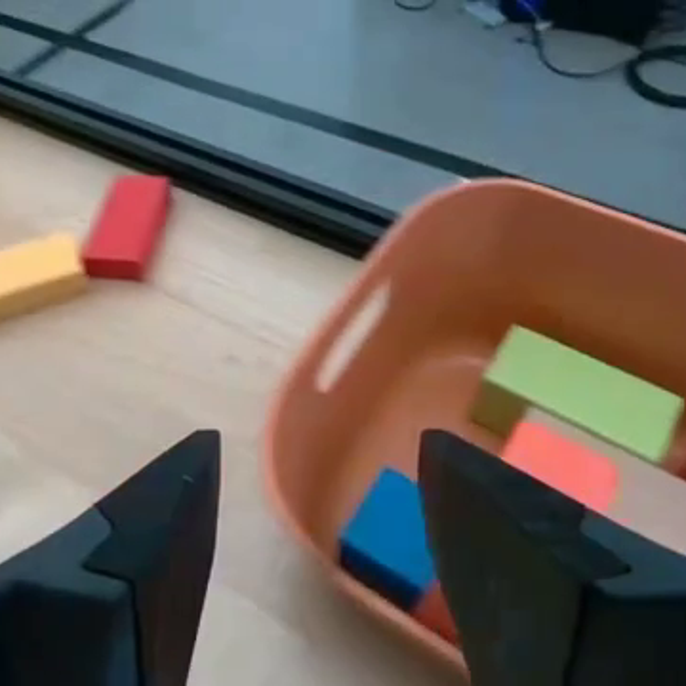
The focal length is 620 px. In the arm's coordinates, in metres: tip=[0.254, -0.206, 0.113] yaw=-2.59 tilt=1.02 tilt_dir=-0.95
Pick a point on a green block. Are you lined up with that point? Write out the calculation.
Green block: at (544, 374)
Spot straight below the gripper: (332, 623)
Gap right in the picture ≈ 0.079 m
Gap up in the picture ≈ 0.073 m
Picture right, in the arm's axes = (cos(yaw), sin(yaw)) = (cos(-2.59), sin(-2.59)) = (-0.852, -0.524)
Picture up, in the arm's axes = (-sin(yaw), cos(yaw)) = (0.524, -0.852)
Move = gap right × picture right + gap up × picture up = 0.079 × (-0.852, -0.524) + 0.073 × (0.524, -0.852) = (-0.029, -0.104) m
New position = tip + move = (0.254, -0.206) + (-0.029, -0.104) = (0.225, -0.310) m
Length of the move = √((-0.029)² + (-0.104)²) = 0.108 m
Lined up (within 0.02 m)? 0.108 ≥ 0.02, so no
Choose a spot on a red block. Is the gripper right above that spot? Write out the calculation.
Red block: at (128, 229)
Spot straight below the gripper: (332, 623)
Gap right in the picture ≈ -0.087 m
Gap up in the picture ≈ 0.174 m
Picture right, in the arm's axes = (cos(yaw), sin(yaw)) = (cos(-2.59), sin(-2.59)) = (-0.852, -0.524)
Picture up, in the arm's axes = (-sin(yaw), cos(yaw)) = (0.524, -0.852)
Move = gap right × picture right + gap up × picture up = -0.087 × (-0.852, -0.524) + 0.174 × (0.524, -0.852) = (0.165, -0.103) m
New position = tip + move = (0.254, -0.206) + (0.165, -0.103) = (0.419, -0.309) m
Length of the move = √(0.165² + (-0.103)²) = 0.195 m
Lined up (within 0.02 m)? 0.195 ≥ 0.02, so no
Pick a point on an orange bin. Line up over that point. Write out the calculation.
Orange bin: at (509, 254)
Spot straight below the gripper: (332, 623)
Gap right in the picture ≈ 0.072 m
Gap up in the picture ≈ 0.111 m
Picture right, in the arm's axes = (cos(yaw), sin(yaw)) = (cos(-2.59), sin(-2.59)) = (-0.852, -0.524)
Picture up, in the arm's axes = (-sin(yaw), cos(yaw)) = (0.524, -0.852)
Move = gap right × picture right + gap up × picture up = 0.072 × (-0.852, -0.524) + 0.111 × (0.524, -0.852) = (-0.003, -0.132) m
New position = tip + move = (0.254, -0.206) + (-0.003, -0.132) = (0.251, -0.338) m
Length of the move = √((-0.003)² + (-0.132)²) = 0.132 m
Lined up before the move (within 0.02 m)? 0.132 ≥ 0.02, so no
